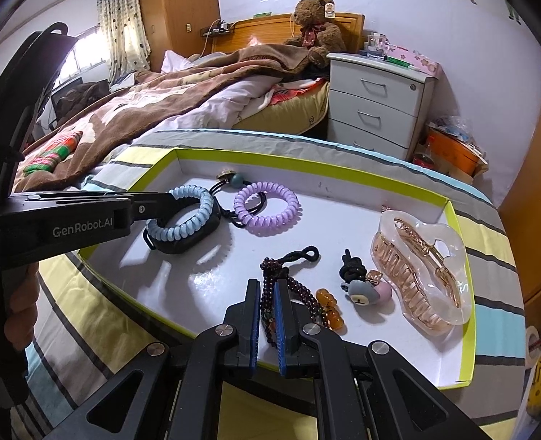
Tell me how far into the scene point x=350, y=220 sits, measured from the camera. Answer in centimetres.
Looks like 17.5 cm.

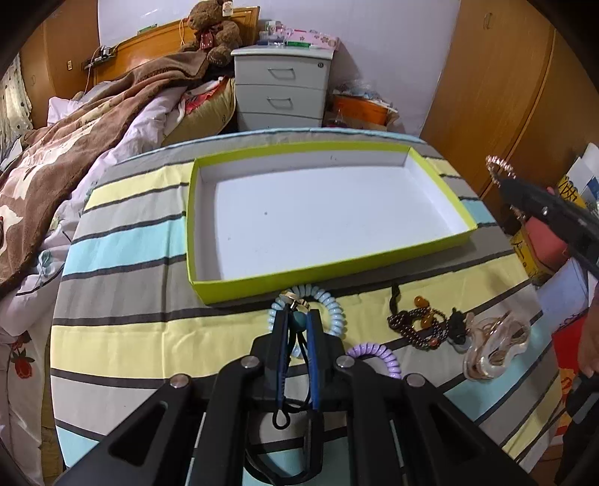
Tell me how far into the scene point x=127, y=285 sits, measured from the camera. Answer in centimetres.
Looks like 16.1 cm.

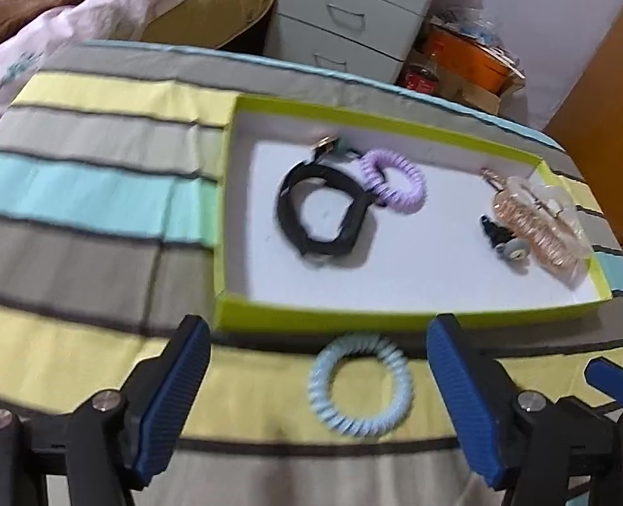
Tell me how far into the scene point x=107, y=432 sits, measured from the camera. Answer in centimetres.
Looks like 7.0 cm.

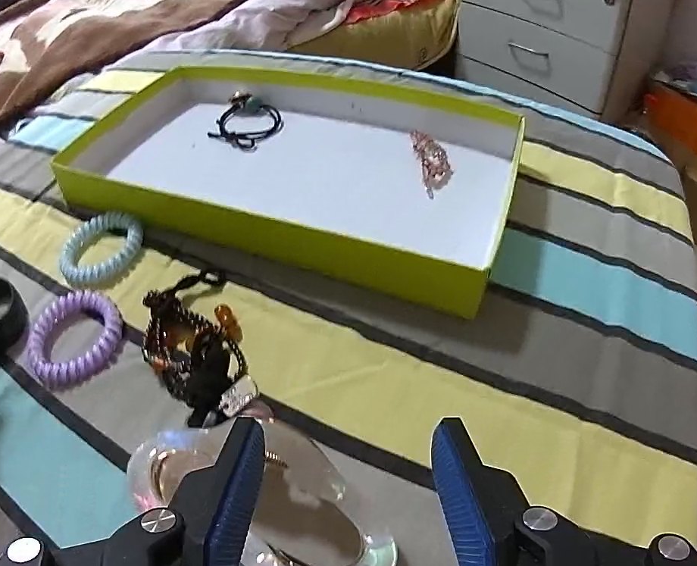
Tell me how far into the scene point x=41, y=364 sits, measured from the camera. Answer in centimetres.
Looks like 18.5 cm.

